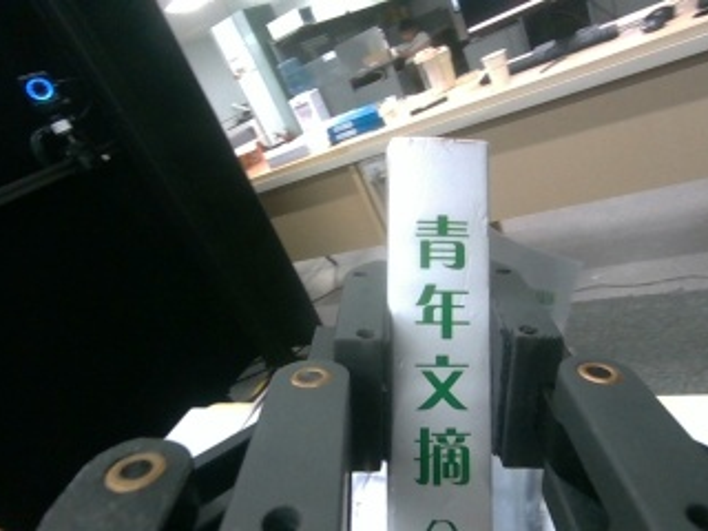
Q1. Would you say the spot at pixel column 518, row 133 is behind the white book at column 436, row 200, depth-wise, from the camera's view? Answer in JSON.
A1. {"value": true}

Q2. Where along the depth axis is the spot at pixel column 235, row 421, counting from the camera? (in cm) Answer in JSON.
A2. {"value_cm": 66}

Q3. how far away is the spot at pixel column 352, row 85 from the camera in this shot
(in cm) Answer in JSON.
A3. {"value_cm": 431}

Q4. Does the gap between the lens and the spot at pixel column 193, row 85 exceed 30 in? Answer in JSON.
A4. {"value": true}

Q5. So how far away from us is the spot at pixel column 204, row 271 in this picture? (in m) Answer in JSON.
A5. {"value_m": 1.68}

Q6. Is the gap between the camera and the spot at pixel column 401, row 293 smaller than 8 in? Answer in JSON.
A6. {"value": true}

